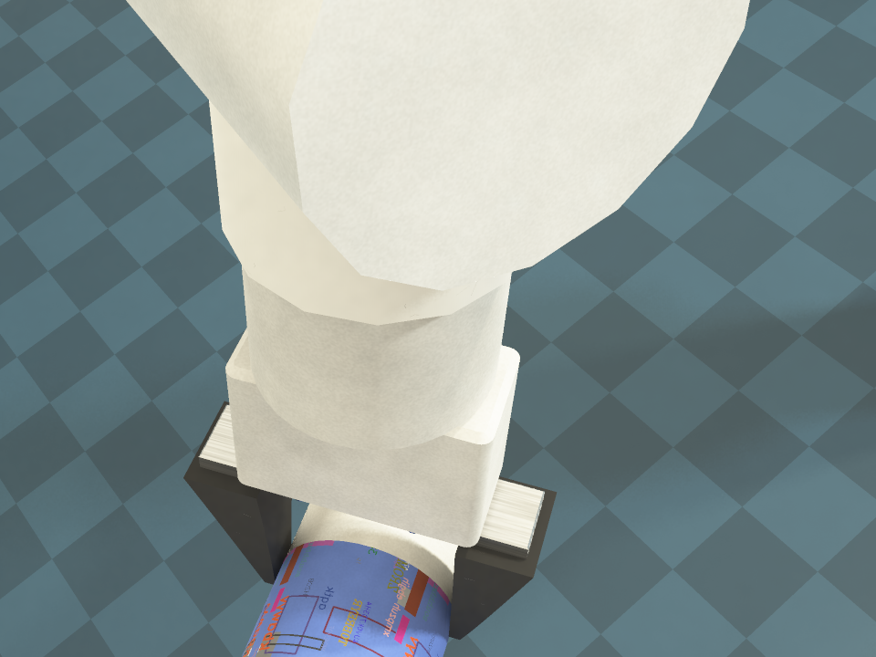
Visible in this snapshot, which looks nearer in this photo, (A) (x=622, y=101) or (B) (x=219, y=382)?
(A) (x=622, y=101)

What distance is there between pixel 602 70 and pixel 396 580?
21.5 cm

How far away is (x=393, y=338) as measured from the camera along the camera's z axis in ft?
0.862

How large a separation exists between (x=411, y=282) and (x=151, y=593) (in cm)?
54.4

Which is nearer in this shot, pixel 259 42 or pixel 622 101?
pixel 259 42

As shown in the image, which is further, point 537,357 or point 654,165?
point 537,357

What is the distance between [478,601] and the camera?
0.367 meters

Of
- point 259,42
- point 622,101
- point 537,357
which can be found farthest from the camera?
point 537,357

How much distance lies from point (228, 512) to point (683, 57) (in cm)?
21.4

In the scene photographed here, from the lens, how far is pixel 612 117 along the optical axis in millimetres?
215

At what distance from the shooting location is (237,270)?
83.6 cm

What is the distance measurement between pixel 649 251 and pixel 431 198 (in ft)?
1.916

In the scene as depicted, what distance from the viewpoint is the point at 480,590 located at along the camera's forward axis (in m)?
0.360

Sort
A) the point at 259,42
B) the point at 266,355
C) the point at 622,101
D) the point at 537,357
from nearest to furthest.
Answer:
the point at 259,42, the point at 622,101, the point at 266,355, the point at 537,357

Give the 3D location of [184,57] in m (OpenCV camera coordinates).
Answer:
(-0.044, -0.047, 0.210)

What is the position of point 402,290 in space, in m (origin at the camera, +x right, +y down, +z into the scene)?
(-0.007, -0.008, 0.248)

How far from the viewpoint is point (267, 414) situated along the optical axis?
318 millimetres

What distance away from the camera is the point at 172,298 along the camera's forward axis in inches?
32.85

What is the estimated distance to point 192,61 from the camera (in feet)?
0.679

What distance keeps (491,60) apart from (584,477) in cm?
52.1

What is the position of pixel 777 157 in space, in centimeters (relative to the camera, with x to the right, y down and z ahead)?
(22.1, -11.1, 79.1)

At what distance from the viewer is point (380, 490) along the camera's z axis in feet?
1.078
